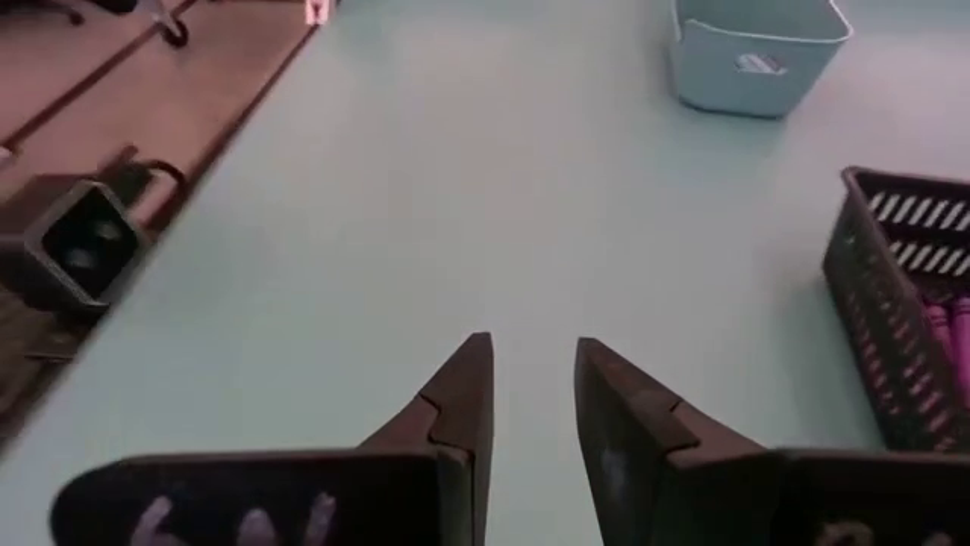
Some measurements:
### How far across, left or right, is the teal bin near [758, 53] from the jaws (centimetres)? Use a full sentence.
The off-center distance of the teal bin near [758, 53] from the gripper centerline is 16.6cm to the right.

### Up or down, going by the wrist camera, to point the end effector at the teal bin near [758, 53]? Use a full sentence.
To point right at the teal bin near [758, 53], the image-frame shift for the gripper is up.

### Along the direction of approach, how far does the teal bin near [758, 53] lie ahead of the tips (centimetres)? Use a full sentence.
Along the tool axis, the teal bin near [758, 53] sits beyond the tool tip by 25.9cm.

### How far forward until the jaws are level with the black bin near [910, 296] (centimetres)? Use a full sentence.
Projected onto the approach axis, the distance from the fingertips to the black bin near [910, 296] comes to 6.7cm.

